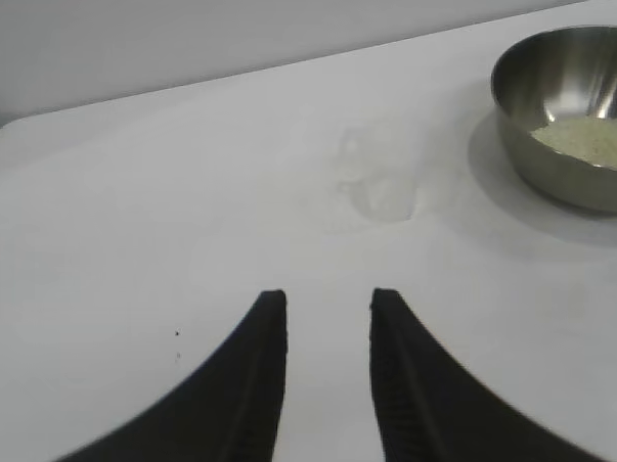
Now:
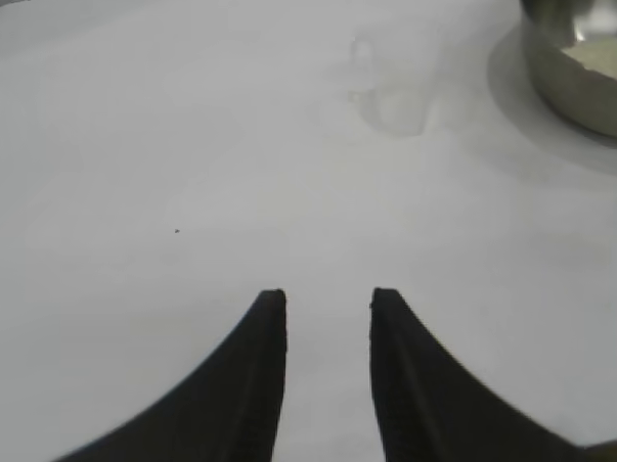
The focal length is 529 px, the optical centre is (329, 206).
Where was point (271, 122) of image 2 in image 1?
[265, 216]
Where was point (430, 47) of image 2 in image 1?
[412, 135]
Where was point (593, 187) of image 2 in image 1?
[580, 261]
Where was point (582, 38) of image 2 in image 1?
[553, 118]
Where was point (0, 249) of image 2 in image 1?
[4, 361]
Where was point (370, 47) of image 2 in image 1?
[356, 138]
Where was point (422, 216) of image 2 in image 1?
[415, 300]
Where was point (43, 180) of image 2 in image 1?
[47, 288]
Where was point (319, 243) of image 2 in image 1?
[317, 335]
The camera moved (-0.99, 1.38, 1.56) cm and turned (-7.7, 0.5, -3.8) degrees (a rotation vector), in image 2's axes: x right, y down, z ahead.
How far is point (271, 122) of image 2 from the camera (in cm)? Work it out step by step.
Same point in image 1: (265, 216)
Lens distortion: small
Corrected for the turn = (265, 216) rotated by (7.7, -0.5, 3.8) degrees = (262, 140)
Disparity in y = 140 − 122 = 18 px
Pixels from centre = 140 − 206 = -66 px
Depth = (focal length × move down − pixels from centre × move ahead) ÷ disparity = (529 × 1.38 − (-66) × 1.56) ÷ 18 = (730.02 − (-102.96)) ÷ 18 = 832.98 ÷ 18 = 46.3 cm
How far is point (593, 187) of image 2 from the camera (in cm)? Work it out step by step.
Same point in image 1: (580, 261)
Lens distortion: small
Corrected for the turn = (580, 261) rotated by (7.7, -0.5, 3.8) degrees = (571, 206)
Disparity in x = 571 − 593 = -22 px
Pixels from centre = 571 − 329 = 242 px
Depth = (focal length × move right − pixels from centre × move ahead) ÷ disparity = (529 × (-0.99) − 242 × 1.56) ÷ (-22) = (-523.71 − 377.52) ÷ (-22) = -901.23 ÷ (-22) = 41.0 cm
